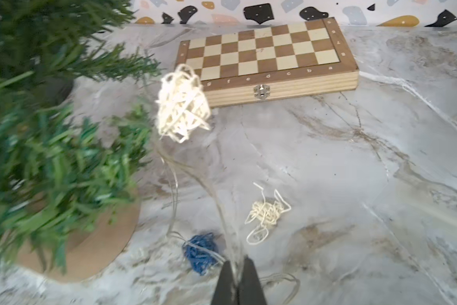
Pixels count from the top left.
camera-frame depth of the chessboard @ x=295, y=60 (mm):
346
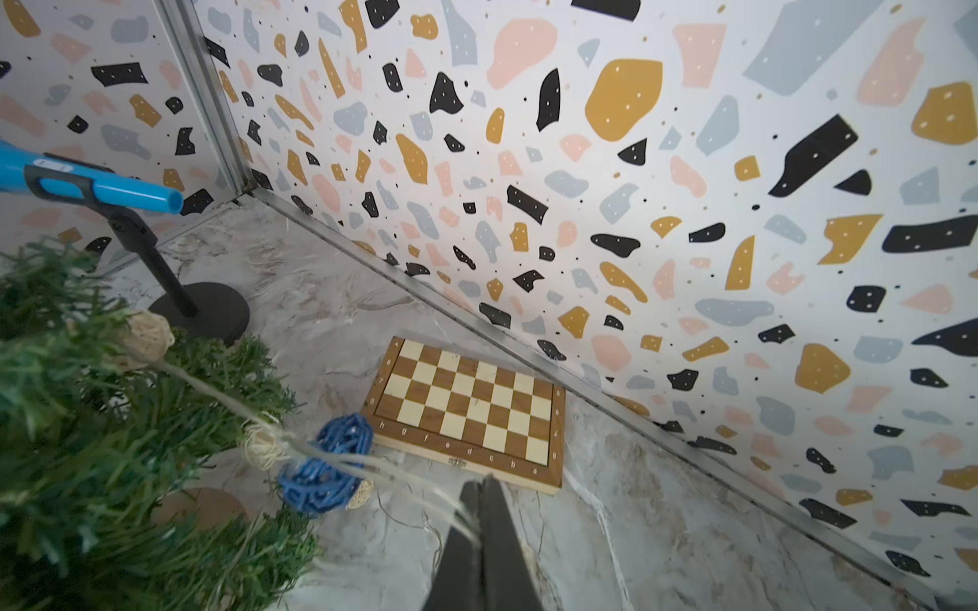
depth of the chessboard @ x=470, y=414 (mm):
410
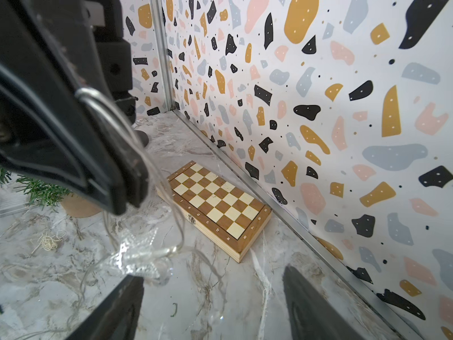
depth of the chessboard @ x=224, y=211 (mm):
390
